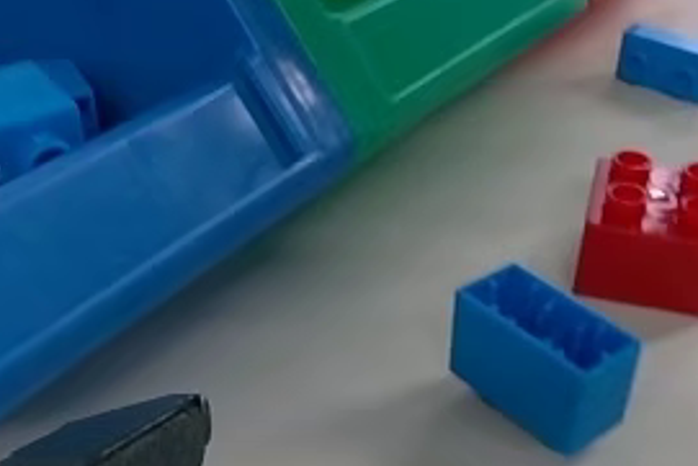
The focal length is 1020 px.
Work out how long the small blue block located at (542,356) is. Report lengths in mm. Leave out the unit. 35
